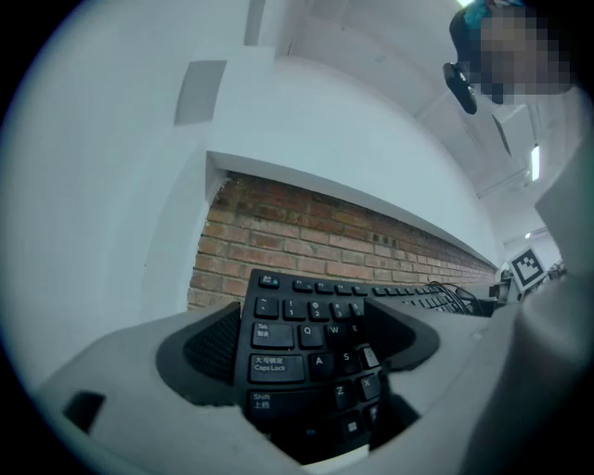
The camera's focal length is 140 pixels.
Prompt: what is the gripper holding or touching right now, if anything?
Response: looks like a black keyboard

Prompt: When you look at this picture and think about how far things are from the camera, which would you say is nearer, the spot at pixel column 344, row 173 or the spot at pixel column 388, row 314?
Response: Going with the spot at pixel column 388, row 314.

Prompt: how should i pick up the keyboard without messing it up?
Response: grip it firmly by its edges and keep it level, trying not to press the keys or tug on any cables.

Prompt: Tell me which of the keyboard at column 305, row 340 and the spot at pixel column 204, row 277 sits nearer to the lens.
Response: The keyboard at column 305, row 340 is closer.

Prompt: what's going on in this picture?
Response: a fisheye view from a gripper shows a black keyboard between its dark finger pads, with a brick wall section, white walls and a person with a blurred face in the upper right.

